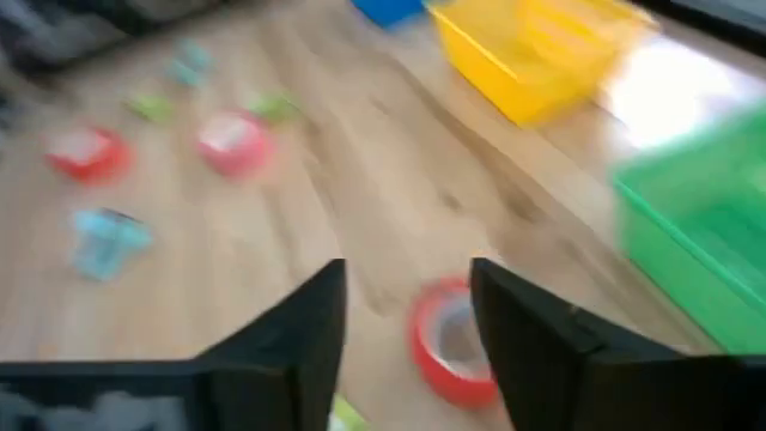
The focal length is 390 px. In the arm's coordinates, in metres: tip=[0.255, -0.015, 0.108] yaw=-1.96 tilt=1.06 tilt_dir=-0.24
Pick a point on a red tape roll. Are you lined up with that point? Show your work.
Red tape roll: at (467, 389)
Where the gripper would land if it went straight down: (460, 391)
Gap right in the image ≈ 0.004 m
Gap up in the image ≈ 0.001 m
Image right, in the arm's axes = (cos(yaw), sin(yaw)) = (cos(-1.96), sin(-1.96)) = (-0.379, -0.925)
Image up, in the arm's axes = (-sin(yaw), cos(yaw)) = (0.925, -0.379)
Move = gap right × image right + gap up × image up = 0.004 × (-0.379, -0.925) + 0.001 × (0.925, -0.379) = (-0.001, -0.004) m
Goal = tip + move = (0.255, -0.015) + (-0.001, -0.004) = (0.254, -0.019) m
Distance to move = √((-0.001)² + (-0.004)²) = 0.004 m
Lined up (within 0.02 m)? 0.004 < 0.02, so yes
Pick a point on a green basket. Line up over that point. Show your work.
Green basket: at (689, 187)
Where the gripper would land if it went straight down: (460, 391)
Gap right in the image ≈ 0.147 m
Gap up in the image ≈ 0.099 m
Image right, in the arm's axes = (cos(yaw), sin(yaw)) = (cos(-1.96), sin(-1.96)) = (-0.379, -0.925)
Image up, in the arm's axes = (-sin(yaw), cos(yaw)) = (0.925, -0.379)
Move = gap right × image right + gap up × image up = 0.147 × (-0.379, -0.925) + 0.099 × (0.925, -0.379) = (0.036, -0.173) m
Goal = tip + move = (0.255, -0.015) + (0.036, -0.173) = (0.291, -0.188) m
Distance to move = √(0.036² + (-0.173)²) = 0.177 m
Lined up before moving (within 0.02 m)? 0.177 ≥ 0.02, so no
